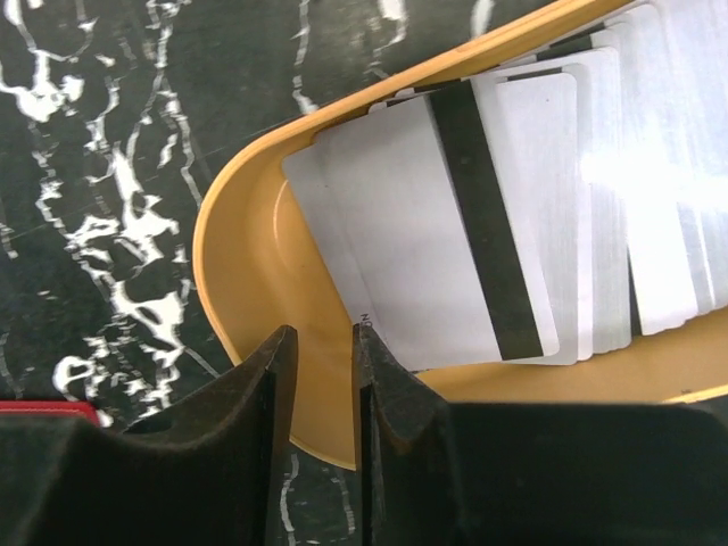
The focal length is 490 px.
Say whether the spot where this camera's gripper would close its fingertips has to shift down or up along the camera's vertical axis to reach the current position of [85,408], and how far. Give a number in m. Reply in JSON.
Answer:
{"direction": "down", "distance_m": 0.038}

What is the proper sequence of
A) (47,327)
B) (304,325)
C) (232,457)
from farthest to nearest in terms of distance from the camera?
(47,327) → (304,325) → (232,457)

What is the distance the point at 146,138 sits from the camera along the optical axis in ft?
0.522

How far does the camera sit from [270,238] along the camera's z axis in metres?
0.159

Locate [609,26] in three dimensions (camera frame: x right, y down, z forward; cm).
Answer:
(6.5, -6.5, 13.2)

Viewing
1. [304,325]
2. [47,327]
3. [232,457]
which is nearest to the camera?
[232,457]

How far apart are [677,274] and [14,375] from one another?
0.250 m

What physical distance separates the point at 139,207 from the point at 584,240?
0.145 meters

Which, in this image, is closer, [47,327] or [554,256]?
[554,256]

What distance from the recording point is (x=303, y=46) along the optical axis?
0.145 metres

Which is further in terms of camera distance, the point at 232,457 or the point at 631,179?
the point at 631,179

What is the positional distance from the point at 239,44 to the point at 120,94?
0.043 m

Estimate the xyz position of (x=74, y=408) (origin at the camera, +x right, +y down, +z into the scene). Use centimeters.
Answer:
(-12.3, 5.8, 20.3)

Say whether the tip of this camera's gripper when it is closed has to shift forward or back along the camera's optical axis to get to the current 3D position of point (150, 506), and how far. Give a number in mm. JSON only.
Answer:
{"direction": "back", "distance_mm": 99}

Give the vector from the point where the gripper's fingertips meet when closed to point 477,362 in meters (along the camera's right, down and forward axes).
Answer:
(0.050, 0.010, 0.013)

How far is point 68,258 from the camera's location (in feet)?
0.584

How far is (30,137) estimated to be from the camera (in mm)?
162

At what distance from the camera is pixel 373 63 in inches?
5.70

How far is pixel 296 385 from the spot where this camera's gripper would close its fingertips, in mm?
18

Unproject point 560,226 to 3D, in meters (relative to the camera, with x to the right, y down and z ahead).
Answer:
(0.057, -0.013, 0.146)

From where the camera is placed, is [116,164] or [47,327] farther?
[47,327]

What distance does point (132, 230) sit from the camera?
0.562 feet

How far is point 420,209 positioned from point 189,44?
8.6 cm

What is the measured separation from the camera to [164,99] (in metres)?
0.154

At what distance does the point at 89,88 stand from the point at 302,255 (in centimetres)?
8.7

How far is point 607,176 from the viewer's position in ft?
0.467

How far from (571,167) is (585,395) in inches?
2.57
